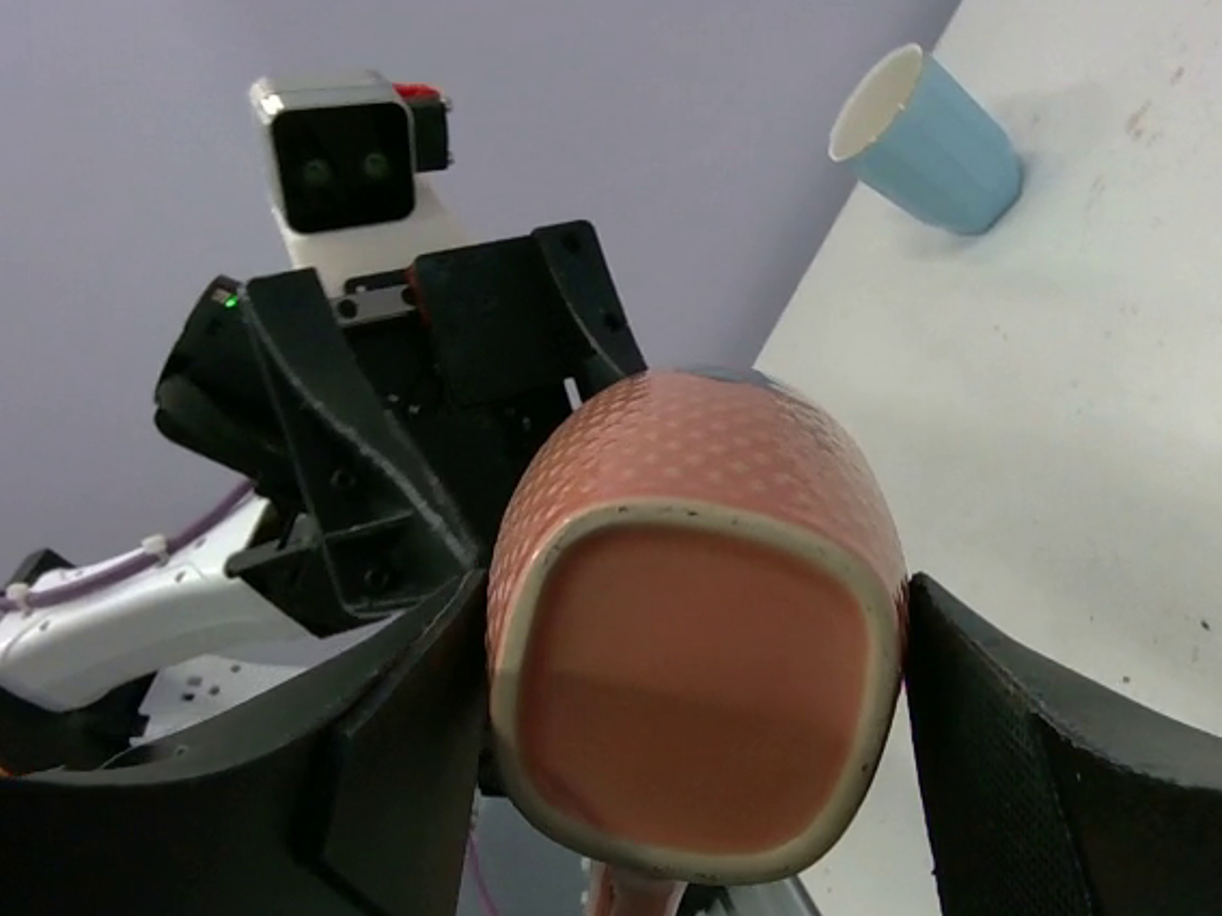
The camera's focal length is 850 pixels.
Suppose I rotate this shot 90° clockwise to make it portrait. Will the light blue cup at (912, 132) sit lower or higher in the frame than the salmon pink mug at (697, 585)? lower
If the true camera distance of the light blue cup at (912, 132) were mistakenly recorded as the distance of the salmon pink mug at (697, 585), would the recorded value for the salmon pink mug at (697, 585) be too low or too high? too high
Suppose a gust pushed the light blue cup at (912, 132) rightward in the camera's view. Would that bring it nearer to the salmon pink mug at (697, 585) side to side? no
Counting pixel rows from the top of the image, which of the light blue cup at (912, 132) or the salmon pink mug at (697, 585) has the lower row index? the light blue cup
